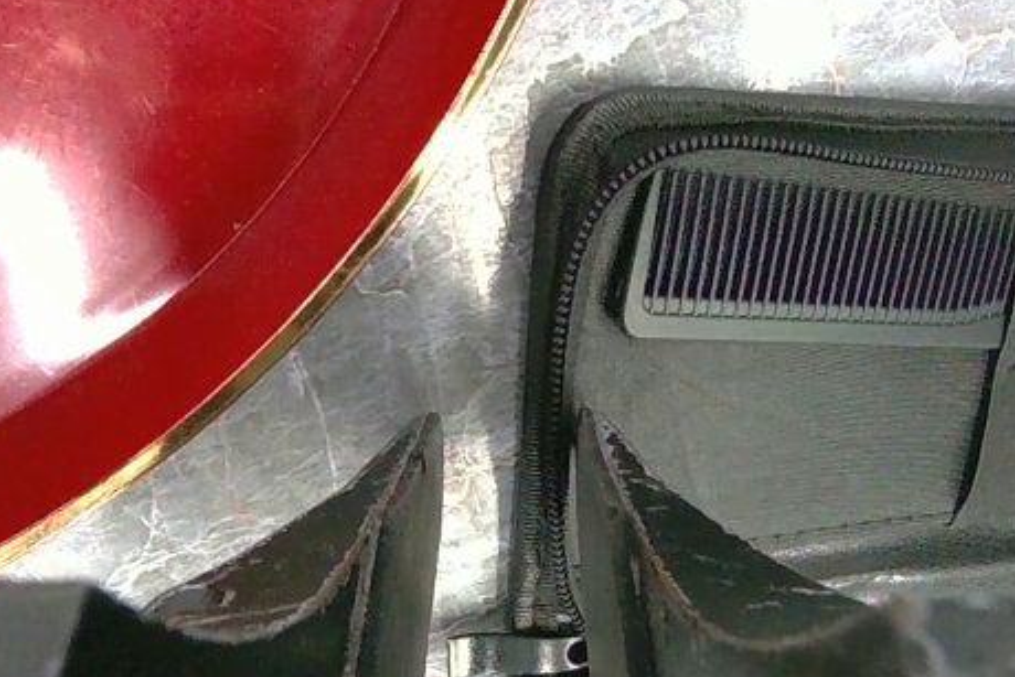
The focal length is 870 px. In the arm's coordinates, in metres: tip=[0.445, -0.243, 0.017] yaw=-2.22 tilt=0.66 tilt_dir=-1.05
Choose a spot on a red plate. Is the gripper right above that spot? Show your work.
Red plate: pixel (137, 49)
Spot straight below the gripper: (496, 422)
Offset right in the image ≈ -0.051 m
Offset up in the image ≈ 0.063 m
Image right, in the arm's axes = (cos(yaw), sin(yaw)) = (cos(-2.22), sin(-2.22)) = (-0.605, -0.797)
Image up, in the arm's axes = (-sin(yaw), cos(yaw)) = (0.797, -0.605)
Move = offset right × image right + offset up × image up = -0.051 × (-0.605, -0.797) + 0.063 × (0.797, -0.605) = (0.081, 0.003) m
New position = tip + move = (0.445, -0.243) + (0.081, 0.003) = (0.526, -0.240) m
Distance to move = √(0.081² + 0.003²) = 0.081 m
Lined up (within 0.02 m)? 0.081 ≥ 0.02, so no
